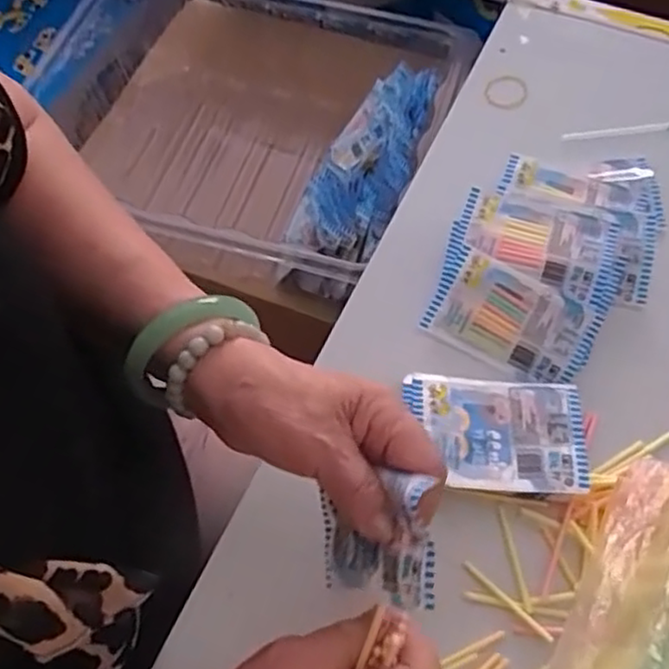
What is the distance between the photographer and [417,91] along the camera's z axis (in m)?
0.777

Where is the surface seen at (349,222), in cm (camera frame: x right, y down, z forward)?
(1.5, -11.2, 69.3)

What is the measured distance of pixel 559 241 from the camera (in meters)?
0.472

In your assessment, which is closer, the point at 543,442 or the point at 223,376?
the point at 223,376

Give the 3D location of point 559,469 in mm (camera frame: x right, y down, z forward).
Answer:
(133, 80, 408)

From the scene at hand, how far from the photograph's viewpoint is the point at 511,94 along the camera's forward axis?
57.8 cm

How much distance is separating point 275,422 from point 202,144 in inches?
26.19

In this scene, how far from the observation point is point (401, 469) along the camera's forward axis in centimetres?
32.7

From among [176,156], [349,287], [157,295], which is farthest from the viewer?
[176,156]

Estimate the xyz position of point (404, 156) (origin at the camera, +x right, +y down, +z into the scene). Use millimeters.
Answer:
(75, -190, 739)

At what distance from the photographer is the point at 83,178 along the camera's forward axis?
0.400 m

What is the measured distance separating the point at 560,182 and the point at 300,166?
44.1 cm

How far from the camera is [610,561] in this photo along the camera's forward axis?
1.139 ft

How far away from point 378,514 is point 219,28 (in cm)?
84.0

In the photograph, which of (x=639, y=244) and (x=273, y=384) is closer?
(x=273, y=384)

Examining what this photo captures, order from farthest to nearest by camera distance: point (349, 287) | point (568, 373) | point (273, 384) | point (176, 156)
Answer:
point (176, 156)
point (349, 287)
point (568, 373)
point (273, 384)

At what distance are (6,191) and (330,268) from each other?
12.50 inches

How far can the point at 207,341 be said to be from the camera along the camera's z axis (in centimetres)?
34.1

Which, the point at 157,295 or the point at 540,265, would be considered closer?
the point at 157,295

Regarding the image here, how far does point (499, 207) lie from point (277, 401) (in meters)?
0.250

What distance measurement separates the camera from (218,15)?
0.969 meters

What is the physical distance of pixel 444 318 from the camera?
0.473 m

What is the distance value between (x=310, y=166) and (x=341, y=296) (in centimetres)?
23.6
